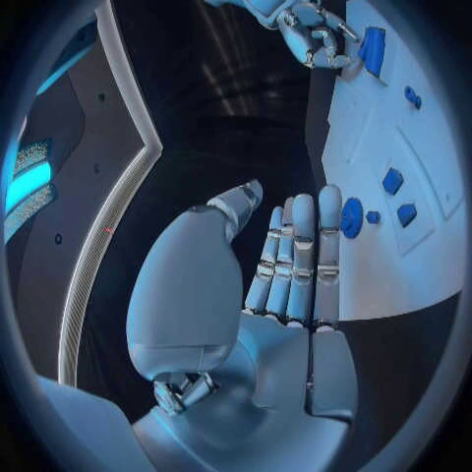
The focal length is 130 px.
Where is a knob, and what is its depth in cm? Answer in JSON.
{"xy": [351, 217], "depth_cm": 17.6}
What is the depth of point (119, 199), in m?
1.141
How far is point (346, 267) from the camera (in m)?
0.203
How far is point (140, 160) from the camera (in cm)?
131.3
